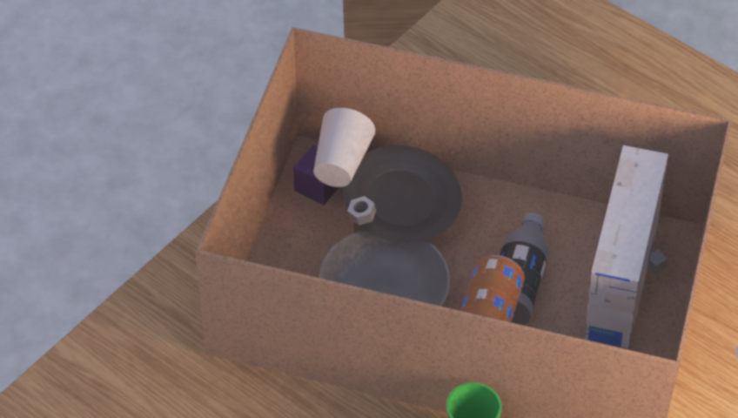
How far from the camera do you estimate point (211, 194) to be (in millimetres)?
3885

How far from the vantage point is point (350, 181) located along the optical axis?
2556 millimetres

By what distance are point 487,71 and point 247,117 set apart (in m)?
1.55

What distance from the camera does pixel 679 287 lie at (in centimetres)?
256.6

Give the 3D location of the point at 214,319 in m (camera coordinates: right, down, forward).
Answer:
(-0.197, 0.141, 2.425)

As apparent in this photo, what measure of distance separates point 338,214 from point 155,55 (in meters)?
1.58

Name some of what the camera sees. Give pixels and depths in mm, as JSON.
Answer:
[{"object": "nut", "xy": [359, 205], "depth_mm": 2549}, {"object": "box", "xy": [625, 246], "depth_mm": 2392}]

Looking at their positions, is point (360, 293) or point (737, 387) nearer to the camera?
point (360, 293)

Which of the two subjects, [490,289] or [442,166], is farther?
[442,166]

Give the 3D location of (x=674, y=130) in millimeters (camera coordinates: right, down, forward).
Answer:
(403, -104, 2506)

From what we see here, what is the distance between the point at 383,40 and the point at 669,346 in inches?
46.99

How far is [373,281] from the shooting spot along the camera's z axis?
2.56 m

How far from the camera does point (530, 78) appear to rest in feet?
8.23

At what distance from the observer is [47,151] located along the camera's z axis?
3.95m

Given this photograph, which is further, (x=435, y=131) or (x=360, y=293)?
(x=435, y=131)

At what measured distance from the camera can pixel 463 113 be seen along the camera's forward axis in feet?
8.52

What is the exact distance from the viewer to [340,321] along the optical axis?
7.711 ft

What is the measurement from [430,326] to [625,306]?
0.27 metres
